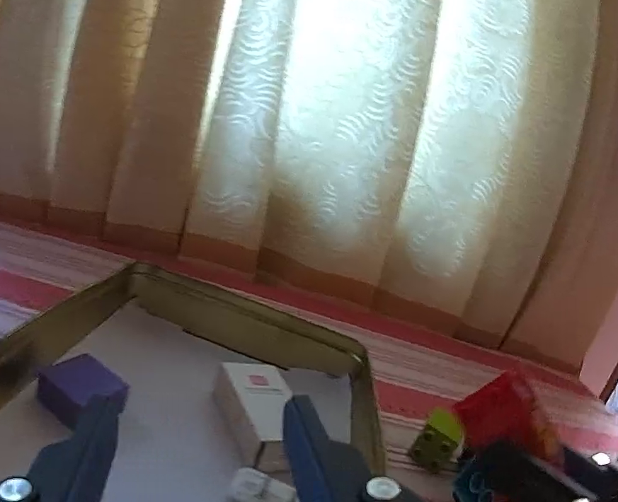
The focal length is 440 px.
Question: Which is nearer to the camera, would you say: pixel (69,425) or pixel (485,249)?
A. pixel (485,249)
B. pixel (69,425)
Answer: B.

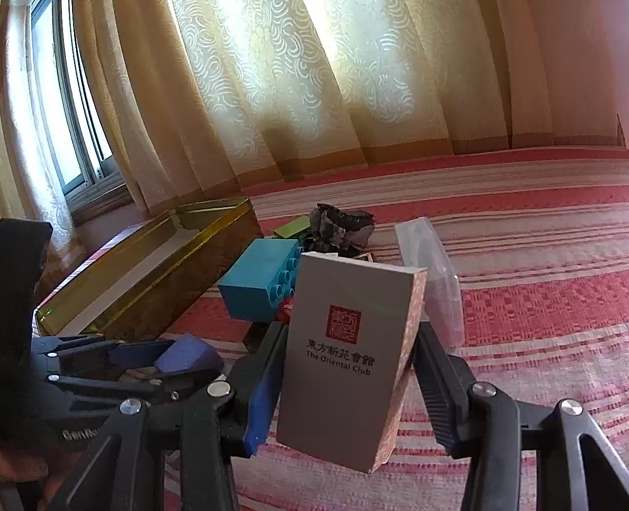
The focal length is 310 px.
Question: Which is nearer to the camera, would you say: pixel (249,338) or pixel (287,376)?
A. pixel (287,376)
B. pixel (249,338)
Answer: A.

